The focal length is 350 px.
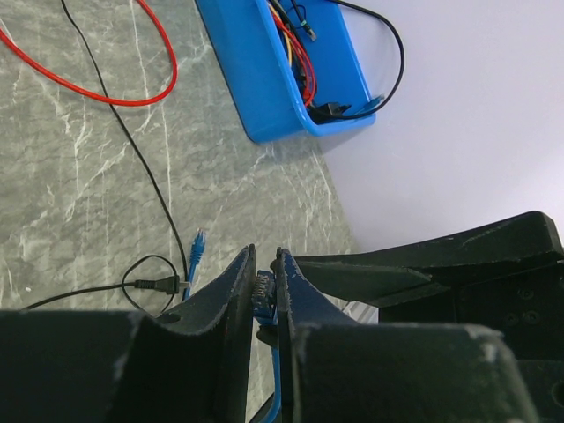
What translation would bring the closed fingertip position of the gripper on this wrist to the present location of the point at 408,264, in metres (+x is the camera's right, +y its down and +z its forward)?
(0.064, 0.005, 0.007)

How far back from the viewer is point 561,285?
0.440 feet

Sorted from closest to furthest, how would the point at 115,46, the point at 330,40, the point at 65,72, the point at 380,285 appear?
the point at 380,285 < the point at 65,72 < the point at 115,46 < the point at 330,40

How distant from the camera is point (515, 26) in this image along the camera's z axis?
1.833ft

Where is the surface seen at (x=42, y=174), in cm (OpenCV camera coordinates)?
(-21.9, -3.7, 31.4)

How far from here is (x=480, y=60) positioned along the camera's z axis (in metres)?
0.594

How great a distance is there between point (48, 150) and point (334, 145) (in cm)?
57.3

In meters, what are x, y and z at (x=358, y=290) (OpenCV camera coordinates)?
(0.040, 0.040, 0.178)

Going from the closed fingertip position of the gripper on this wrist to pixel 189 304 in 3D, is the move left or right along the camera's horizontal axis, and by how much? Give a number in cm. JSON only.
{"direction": "left", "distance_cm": 1.7}

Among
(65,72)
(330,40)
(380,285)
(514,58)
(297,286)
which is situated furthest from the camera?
(330,40)

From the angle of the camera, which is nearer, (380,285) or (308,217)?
(380,285)

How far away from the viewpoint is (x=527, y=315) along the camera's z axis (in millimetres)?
140

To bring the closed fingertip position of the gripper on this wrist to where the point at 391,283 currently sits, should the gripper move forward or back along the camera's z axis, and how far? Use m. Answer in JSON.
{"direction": "forward", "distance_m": 0.019}

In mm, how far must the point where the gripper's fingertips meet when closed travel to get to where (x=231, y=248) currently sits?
333

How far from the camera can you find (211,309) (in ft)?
0.265

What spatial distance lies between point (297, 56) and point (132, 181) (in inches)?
18.08

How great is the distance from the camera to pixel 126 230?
0.364 m

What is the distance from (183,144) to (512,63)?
55.4 cm

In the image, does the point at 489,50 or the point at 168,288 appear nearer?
the point at 168,288

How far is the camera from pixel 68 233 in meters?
0.319

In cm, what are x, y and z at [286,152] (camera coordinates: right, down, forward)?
(1.1, -11.5, 64.2)

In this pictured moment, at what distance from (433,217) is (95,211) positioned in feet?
2.026

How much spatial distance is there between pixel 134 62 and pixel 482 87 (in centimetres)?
56.8

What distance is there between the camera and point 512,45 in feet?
1.858

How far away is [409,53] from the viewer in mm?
648

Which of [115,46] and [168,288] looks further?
[115,46]

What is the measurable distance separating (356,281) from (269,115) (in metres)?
0.393
